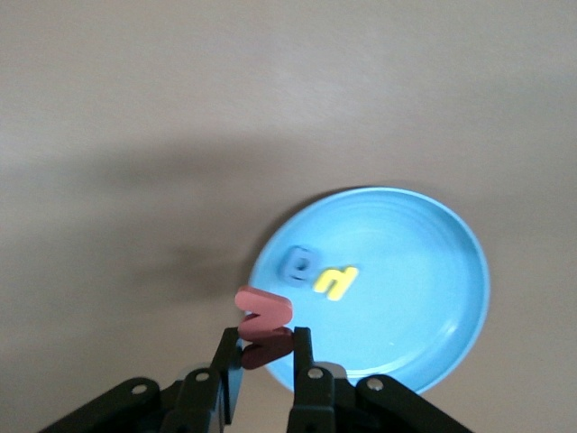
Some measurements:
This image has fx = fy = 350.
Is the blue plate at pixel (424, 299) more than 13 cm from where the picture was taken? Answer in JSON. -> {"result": true}
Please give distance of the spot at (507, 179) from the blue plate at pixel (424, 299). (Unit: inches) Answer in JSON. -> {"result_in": 4.8}
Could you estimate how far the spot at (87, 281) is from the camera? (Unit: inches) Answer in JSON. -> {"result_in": 11.1}
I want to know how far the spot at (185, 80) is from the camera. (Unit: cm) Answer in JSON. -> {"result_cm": 25.2}
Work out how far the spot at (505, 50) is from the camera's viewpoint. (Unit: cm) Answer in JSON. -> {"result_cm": 26.3}
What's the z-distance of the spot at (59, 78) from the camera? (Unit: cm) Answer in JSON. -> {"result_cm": 24.5}
